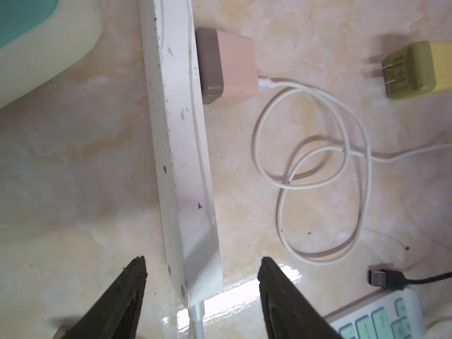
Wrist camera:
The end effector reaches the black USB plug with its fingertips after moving 0.165 m to the right, 0.078 m down and 0.047 m forward.
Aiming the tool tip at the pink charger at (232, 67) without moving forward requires 0.022 m to the right and 0.084 m up.
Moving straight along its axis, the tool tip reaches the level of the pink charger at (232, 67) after 0.078 m.
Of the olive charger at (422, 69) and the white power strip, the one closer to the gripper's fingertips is the white power strip.
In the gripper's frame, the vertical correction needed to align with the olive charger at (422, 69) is 0.081 m up.
